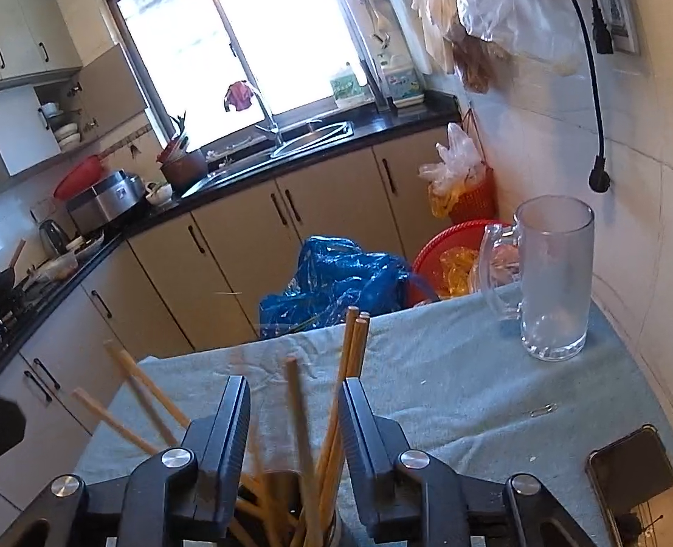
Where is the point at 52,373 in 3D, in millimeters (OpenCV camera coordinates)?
(-895, 315, 904)

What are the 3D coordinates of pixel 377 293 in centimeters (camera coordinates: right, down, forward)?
(7.5, 3.5, 67.1)

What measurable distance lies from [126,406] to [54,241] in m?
1.456

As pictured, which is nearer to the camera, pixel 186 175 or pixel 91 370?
pixel 91 370

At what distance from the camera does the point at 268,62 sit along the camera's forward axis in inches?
65.19

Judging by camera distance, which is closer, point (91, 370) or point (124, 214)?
point (91, 370)

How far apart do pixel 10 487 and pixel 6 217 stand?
4.310ft

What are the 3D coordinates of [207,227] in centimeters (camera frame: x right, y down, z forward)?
(-51.0, -19.0, 142.1)

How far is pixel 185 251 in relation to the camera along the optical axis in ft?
4.840

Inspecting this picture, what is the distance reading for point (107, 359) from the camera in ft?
3.853

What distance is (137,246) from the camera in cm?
146.5

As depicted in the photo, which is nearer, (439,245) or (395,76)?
(439,245)

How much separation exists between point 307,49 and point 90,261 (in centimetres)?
141.0

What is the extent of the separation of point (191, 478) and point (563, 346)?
0.387 metres

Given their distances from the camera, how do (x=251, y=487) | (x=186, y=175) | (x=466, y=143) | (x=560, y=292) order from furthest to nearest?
(x=186, y=175), (x=466, y=143), (x=560, y=292), (x=251, y=487)

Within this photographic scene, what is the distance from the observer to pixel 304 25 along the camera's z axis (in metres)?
1.559

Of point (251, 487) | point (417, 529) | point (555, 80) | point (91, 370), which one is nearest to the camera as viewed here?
point (417, 529)

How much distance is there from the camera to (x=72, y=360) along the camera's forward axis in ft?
3.283

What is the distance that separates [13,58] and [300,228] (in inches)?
62.46

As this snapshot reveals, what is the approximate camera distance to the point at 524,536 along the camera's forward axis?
0.052 metres

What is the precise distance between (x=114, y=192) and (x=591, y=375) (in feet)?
5.596

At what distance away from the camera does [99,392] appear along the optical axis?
1086 mm

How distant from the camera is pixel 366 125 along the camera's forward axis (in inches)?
55.03
